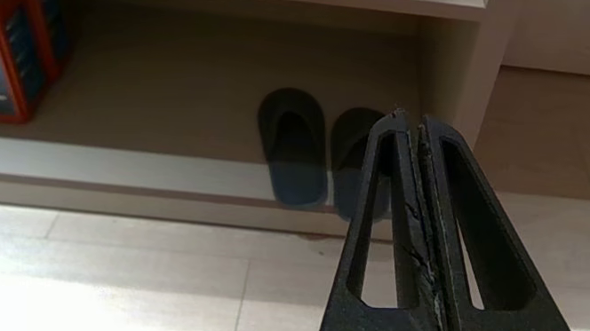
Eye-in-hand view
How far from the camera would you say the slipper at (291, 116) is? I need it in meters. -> 0.922 meters
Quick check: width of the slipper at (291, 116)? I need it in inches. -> 3.8 inches
